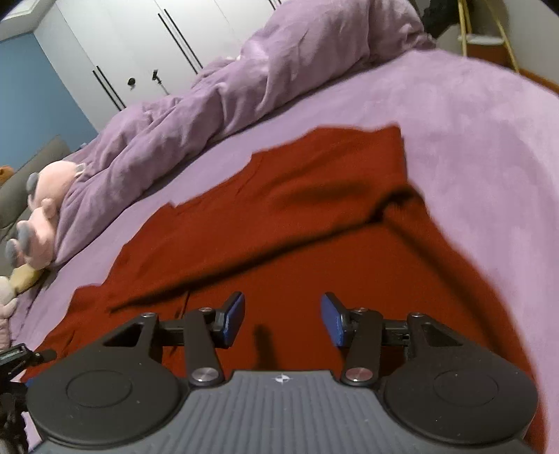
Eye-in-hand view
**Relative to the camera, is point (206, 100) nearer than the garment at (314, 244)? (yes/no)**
No

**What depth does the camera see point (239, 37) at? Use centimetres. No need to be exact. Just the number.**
159

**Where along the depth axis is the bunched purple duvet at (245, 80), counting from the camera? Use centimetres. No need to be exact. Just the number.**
49

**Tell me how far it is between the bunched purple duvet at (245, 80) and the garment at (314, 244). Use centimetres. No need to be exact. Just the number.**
46

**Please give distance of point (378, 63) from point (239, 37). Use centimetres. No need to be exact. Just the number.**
169

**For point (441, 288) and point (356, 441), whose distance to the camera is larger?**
point (441, 288)

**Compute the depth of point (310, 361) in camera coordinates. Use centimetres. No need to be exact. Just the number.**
14

